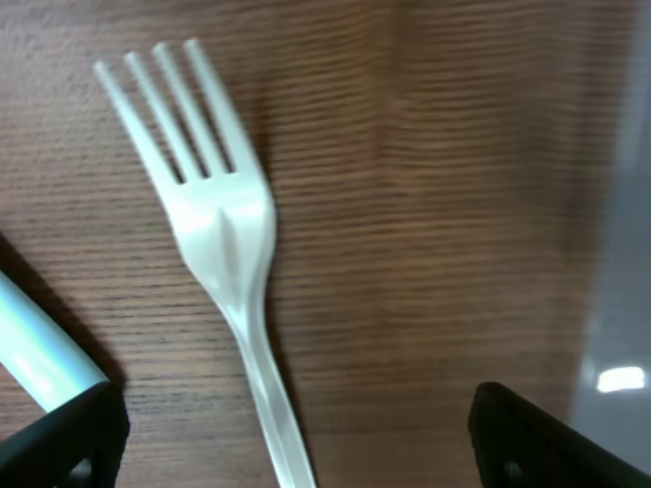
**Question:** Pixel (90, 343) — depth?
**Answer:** 12.5 centimeters

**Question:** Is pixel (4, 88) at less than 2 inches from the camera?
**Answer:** no

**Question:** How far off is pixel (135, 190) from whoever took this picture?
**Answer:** 11.2 centimeters

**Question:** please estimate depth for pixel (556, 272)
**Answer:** 12.1 centimeters

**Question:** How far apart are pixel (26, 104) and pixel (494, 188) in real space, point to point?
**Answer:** 11.7 centimeters

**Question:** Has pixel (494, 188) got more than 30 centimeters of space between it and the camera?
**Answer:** no

